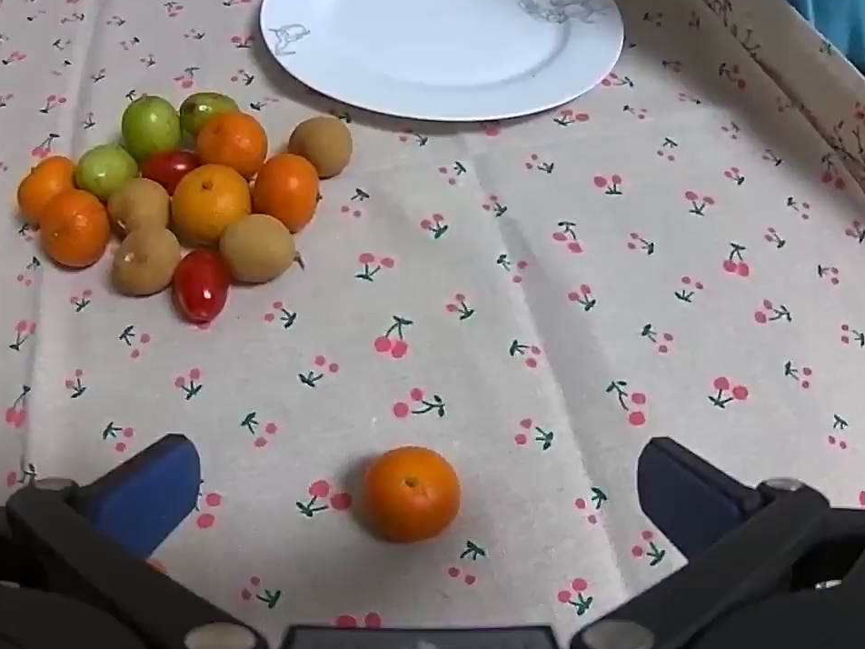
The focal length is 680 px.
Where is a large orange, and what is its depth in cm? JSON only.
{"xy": [288, 186], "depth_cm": 26.4}
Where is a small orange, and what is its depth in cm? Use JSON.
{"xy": [409, 486], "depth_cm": 19.7}
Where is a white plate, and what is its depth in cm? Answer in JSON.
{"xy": [424, 18], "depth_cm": 36.9}
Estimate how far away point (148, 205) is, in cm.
26.5
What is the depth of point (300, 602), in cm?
19.5
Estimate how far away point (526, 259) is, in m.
0.274
